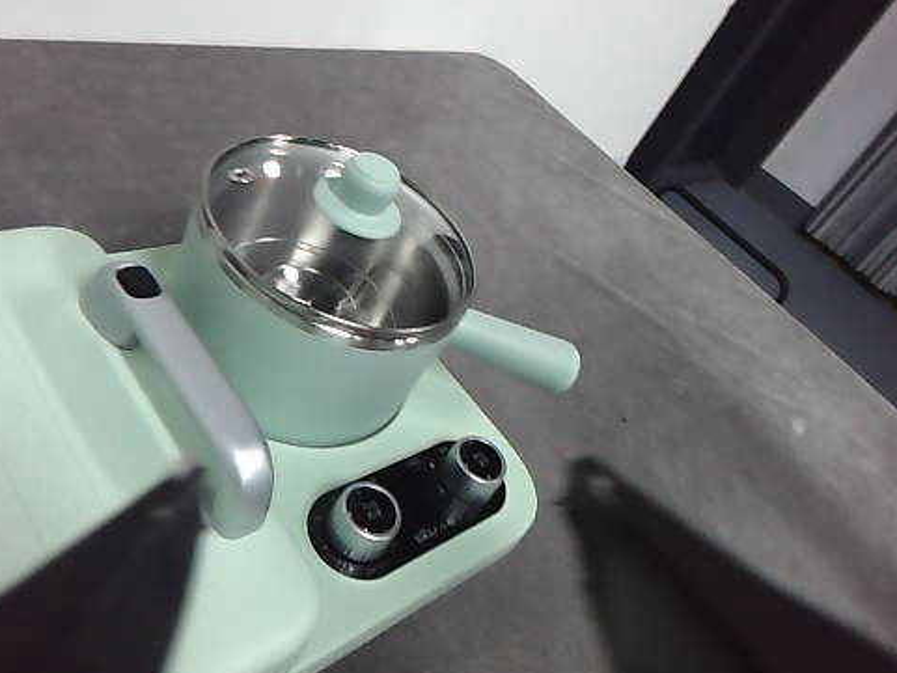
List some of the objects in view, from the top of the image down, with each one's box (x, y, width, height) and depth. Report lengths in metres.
glass pot lid: [198, 134, 276, 215], 0.433 m
mint green pot: [159, 205, 421, 242], 0.414 m

